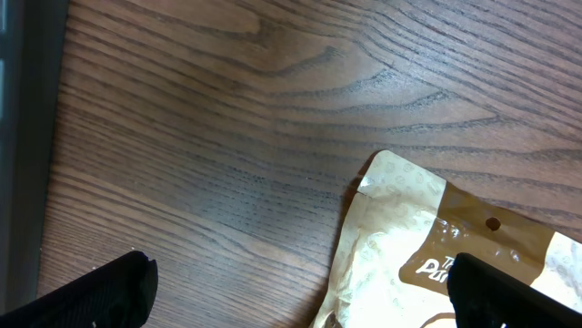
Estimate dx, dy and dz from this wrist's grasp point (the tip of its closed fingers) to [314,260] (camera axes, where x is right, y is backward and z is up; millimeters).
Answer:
(15, -96, -28)

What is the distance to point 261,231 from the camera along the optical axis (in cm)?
18.7

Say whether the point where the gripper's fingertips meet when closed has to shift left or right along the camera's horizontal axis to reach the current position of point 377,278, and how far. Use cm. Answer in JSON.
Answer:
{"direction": "right", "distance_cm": 4.8}

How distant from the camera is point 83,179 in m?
0.185

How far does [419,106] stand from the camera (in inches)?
6.07

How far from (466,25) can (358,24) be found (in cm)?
5.1

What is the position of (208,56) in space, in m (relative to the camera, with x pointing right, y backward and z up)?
(-0.044, -0.154, 0.057)

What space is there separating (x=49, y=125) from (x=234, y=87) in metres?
0.112

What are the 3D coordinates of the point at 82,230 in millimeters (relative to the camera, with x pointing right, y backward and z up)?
(-143, -198, -44)

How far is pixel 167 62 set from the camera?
15.7cm

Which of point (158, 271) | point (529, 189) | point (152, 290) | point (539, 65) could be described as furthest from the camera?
point (158, 271)

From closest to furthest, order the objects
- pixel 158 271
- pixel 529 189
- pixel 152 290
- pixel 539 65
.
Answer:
1. pixel 152 290
2. pixel 539 65
3. pixel 529 189
4. pixel 158 271

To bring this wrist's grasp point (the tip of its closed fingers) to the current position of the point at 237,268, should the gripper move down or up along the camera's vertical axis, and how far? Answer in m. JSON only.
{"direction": "down", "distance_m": 0.036}

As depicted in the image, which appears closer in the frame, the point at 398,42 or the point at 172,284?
the point at 398,42

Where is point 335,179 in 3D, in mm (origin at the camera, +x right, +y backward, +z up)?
(25, -171, -8)

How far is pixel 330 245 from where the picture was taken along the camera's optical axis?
0.186 meters

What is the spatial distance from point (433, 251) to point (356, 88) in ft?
0.321

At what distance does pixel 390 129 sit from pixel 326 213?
6.2 cm

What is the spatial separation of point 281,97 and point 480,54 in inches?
3.99

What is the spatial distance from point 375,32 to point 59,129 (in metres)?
0.187

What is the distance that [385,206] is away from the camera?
0.159 metres

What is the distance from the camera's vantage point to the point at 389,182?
0.532ft

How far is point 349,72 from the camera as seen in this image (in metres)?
0.151

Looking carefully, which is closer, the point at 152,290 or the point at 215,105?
the point at 152,290

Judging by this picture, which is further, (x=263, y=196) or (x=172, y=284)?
(x=172, y=284)

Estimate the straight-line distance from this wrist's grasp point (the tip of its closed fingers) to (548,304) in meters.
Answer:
0.065

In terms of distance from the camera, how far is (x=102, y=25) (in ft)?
0.502
